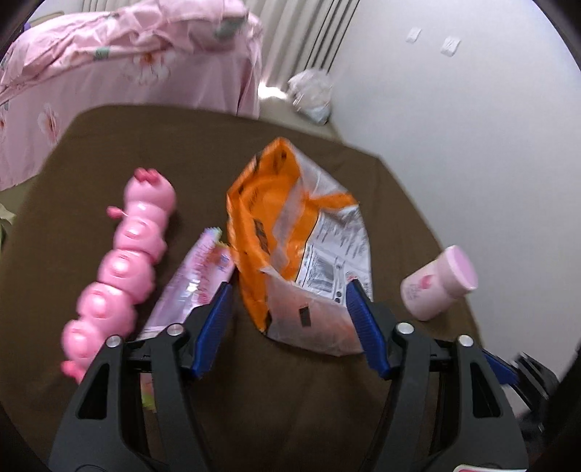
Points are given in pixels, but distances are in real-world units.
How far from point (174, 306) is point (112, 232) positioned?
0.078 metres

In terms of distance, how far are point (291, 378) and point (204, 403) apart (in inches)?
2.15

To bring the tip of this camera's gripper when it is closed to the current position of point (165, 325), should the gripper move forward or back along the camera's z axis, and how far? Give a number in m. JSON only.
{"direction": "back", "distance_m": 0.039}

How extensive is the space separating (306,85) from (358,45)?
1.783 feet

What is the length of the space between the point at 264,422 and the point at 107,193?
7.89 inches

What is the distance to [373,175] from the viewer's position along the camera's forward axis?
34.4 centimetres

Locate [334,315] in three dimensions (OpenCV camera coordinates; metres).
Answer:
(0.026, 0.046, 0.115)

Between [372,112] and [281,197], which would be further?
[372,112]

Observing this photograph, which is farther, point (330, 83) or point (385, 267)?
point (330, 83)

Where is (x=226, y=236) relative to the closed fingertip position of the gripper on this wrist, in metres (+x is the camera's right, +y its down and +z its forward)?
(-0.046, -0.032, 0.032)

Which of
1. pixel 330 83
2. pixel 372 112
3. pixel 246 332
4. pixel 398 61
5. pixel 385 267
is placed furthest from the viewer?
pixel 330 83

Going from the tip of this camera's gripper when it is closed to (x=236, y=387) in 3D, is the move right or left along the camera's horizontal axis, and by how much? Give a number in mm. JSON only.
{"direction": "left", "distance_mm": 29}

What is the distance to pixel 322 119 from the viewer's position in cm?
156.6

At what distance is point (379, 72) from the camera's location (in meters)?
0.996

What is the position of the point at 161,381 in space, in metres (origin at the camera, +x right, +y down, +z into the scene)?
(-0.037, 0.044, 0.046)

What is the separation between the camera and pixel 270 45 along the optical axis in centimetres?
145.7

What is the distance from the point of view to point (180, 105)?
0.320 meters

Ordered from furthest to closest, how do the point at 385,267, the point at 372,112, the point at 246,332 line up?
the point at 372,112 > the point at 385,267 > the point at 246,332

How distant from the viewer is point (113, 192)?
0.141 m

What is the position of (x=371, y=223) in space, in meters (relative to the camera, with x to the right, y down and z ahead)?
(0.099, -0.010, 0.251)

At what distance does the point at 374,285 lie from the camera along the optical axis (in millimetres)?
191

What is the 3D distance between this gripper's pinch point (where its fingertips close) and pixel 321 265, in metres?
0.048

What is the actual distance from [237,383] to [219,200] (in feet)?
0.459

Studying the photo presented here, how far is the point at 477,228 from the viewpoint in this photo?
527mm

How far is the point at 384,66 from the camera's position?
3.102ft

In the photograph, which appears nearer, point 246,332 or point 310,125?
point 246,332

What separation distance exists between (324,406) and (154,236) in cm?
15.0
